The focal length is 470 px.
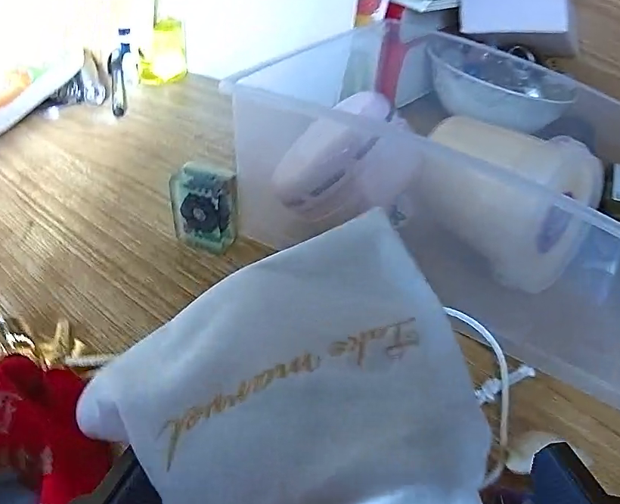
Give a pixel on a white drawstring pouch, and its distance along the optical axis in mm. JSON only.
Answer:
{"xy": [310, 418], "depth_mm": 95}

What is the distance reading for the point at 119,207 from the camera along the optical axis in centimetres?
22.6

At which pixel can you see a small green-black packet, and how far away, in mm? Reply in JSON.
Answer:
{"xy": [204, 206], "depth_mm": 195}

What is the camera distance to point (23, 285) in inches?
7.18

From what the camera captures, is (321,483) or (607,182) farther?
(607,182)

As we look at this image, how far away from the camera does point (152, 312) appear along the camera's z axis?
176 millimetres

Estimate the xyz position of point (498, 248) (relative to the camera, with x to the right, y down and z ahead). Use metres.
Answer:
(0.061, -0.002, 0.144)

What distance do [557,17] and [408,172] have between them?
0.643ft

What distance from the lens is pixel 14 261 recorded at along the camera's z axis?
19.3cm

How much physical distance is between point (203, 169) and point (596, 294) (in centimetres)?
15.7

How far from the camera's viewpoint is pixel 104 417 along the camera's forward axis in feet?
0.34

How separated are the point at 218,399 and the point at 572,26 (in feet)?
1.04

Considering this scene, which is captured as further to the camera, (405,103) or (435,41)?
(405,103)

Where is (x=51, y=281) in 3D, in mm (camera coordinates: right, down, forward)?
(-115, 9, 185)

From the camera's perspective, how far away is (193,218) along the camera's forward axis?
0.20 meters

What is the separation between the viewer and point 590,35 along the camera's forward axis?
11.12 inches

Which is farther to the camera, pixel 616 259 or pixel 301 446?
pixel 616 259

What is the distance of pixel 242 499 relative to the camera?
0.08 metres

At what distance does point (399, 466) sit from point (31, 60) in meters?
0.38
